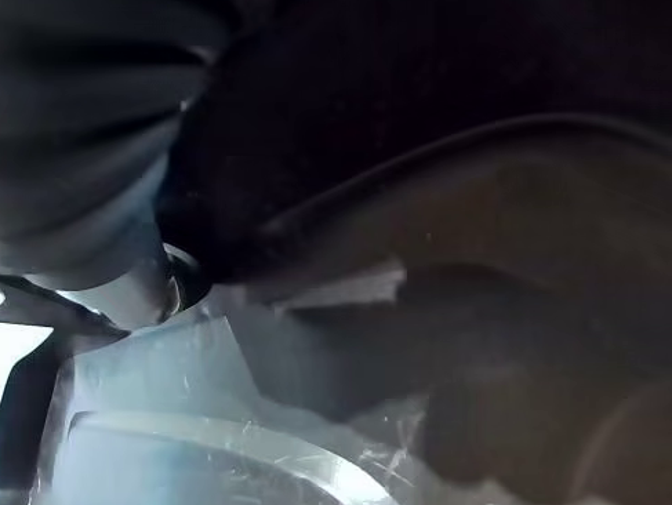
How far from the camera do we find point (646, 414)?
0.081 metres

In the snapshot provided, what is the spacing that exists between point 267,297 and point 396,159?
51mm

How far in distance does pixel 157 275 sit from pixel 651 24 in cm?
11.6

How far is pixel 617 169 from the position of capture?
0.306 feet

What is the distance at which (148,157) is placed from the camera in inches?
2.66

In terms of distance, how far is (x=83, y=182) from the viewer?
0.061m

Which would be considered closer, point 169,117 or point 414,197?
point 169,117

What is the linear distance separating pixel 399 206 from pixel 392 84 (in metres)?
0.030

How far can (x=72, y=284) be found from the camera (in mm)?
82

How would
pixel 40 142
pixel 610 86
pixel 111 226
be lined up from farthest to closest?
pixel 610 86, pixel 111 226, pixel 40 142

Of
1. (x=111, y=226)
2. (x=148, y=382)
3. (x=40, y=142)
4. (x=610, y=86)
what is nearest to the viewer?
(x=40, y=142)

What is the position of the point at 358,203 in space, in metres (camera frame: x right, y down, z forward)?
(0.006, -0.013, 0.117)

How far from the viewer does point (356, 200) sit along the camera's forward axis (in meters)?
0.117

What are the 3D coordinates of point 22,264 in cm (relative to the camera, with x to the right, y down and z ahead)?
(-5.5, 0.2, 7.2)

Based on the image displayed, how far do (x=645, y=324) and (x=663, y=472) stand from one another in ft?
0.082

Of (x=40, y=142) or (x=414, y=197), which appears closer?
(x=40, y=142)

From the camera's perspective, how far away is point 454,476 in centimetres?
9.4

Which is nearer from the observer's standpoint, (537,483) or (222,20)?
(222,20)

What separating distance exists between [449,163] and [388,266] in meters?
0.029

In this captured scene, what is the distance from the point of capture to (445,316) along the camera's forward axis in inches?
4.06

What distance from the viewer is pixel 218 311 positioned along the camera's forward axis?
0.131 metres

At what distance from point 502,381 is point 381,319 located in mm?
30

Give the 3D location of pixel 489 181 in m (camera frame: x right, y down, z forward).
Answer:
(0.035, -0.016, 0.105)
